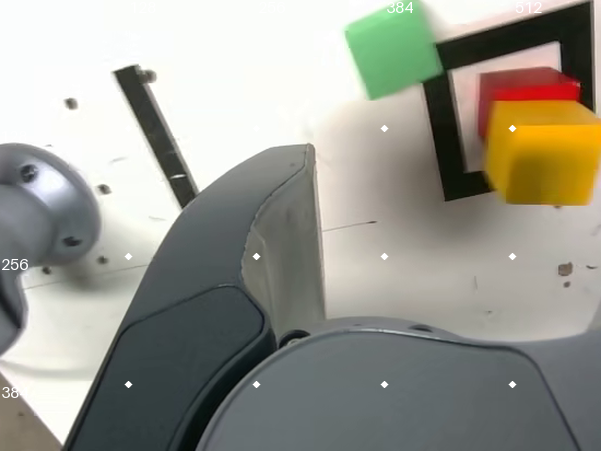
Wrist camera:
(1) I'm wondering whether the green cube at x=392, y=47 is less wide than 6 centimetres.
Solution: Yes.
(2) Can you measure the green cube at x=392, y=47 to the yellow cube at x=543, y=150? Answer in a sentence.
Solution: A string stretched from the green cube at x=392, y=47 to the yellow cube at x=543, y=150 would measure 9 centimetres.
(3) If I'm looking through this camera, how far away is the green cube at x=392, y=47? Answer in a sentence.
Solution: The photo places the green cube at x=392, y=47 at a depth of 22 centimetres.
